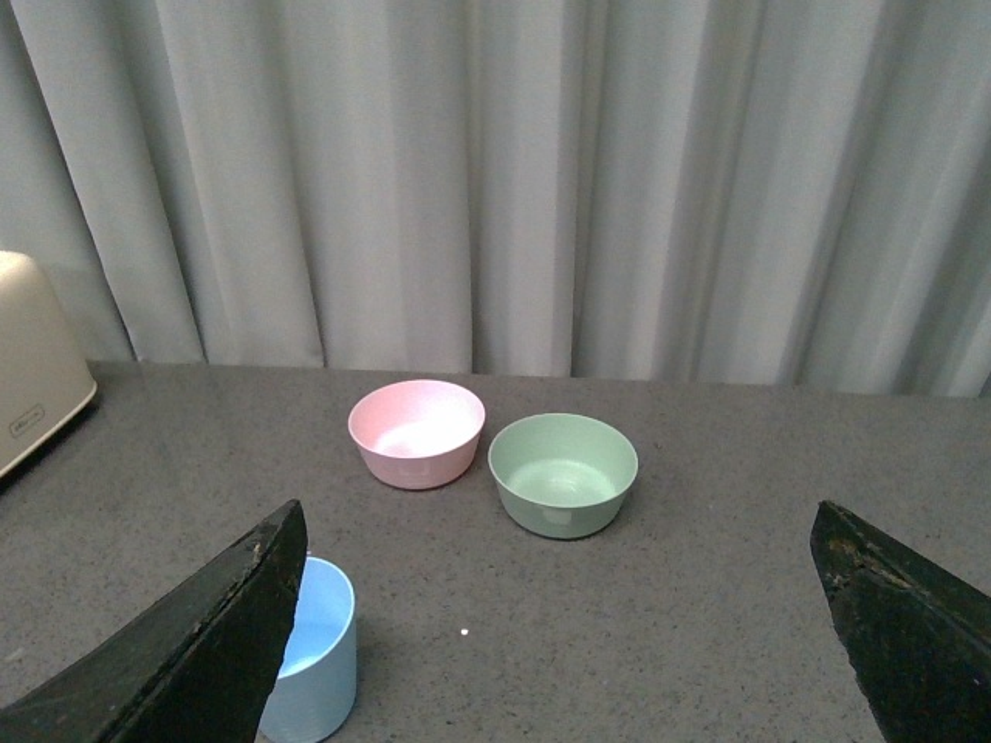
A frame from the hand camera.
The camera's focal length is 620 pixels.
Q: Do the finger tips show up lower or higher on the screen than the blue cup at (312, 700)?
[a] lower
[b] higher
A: b
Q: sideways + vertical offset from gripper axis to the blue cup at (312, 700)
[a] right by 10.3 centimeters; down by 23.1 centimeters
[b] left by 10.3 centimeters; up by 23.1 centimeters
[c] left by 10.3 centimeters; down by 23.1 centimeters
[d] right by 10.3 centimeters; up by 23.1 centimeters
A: c
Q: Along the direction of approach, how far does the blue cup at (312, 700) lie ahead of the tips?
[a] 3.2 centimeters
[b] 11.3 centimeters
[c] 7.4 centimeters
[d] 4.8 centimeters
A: b
